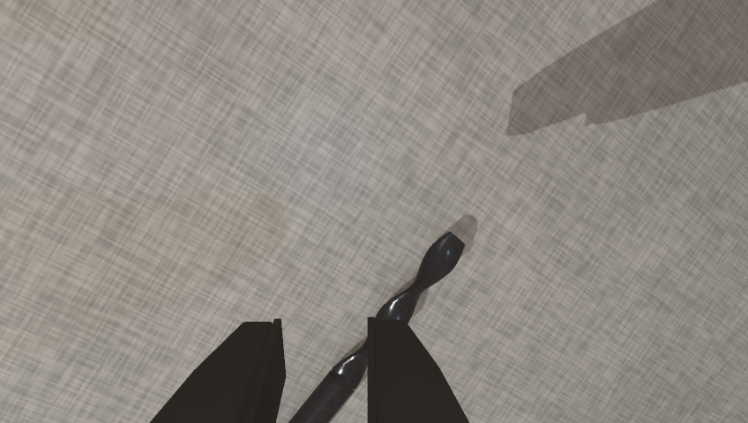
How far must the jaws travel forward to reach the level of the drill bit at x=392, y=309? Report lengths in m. approximately 0.086 m
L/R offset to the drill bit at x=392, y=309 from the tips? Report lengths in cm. 1.9 cm to the right
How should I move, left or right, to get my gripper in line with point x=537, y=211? right
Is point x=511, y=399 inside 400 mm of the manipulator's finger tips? yes
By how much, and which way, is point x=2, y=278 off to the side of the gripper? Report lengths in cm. 11.7 cm to the left
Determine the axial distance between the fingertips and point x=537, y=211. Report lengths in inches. approximately 4.5 in
